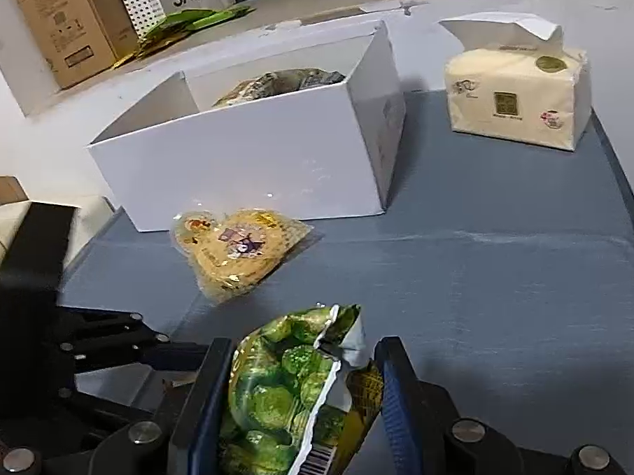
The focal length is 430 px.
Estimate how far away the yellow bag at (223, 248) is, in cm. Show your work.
True span ≈ 9.0 cm
Endpoints: (190, 266), (284, 216)
Apparent span = sqrt((284 - 190)^2 + (266 - 216)^2) = 106 px
Distance from the camera = focal length * true span / apparent span = 430 * 9.0 / 106 = 36.5 cm
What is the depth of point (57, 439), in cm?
14.4
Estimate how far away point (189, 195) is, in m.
0.397
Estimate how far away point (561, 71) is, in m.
0.296
